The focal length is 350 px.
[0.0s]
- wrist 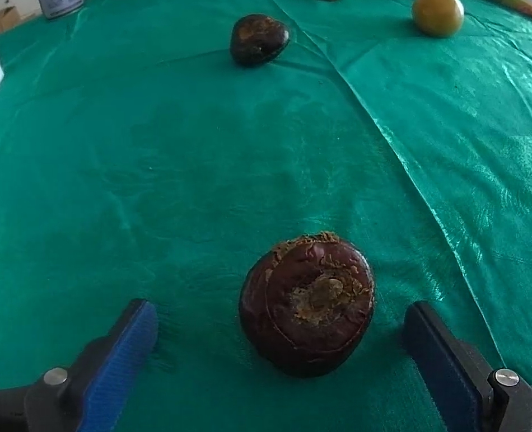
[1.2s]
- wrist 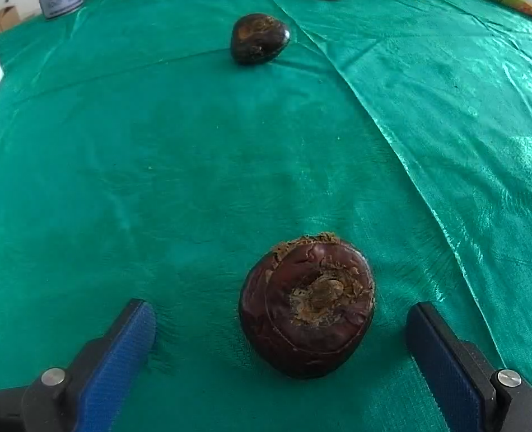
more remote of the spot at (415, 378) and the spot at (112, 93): The spot at (112, 93).
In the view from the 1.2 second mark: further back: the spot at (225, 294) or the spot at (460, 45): The spot at (460, 45).
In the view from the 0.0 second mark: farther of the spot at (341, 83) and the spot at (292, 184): The spot at (341, 83).
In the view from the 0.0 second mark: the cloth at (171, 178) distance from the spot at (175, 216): 2.3 cm.
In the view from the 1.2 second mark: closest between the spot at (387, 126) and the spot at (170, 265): The spot at (170, 265).
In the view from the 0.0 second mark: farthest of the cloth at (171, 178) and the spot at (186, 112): The spot at (186, 112).
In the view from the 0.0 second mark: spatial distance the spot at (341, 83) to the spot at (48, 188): 18.4 cm.
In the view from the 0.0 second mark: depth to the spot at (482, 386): 6.4 cm.
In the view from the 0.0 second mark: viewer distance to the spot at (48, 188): 15.9 cm.
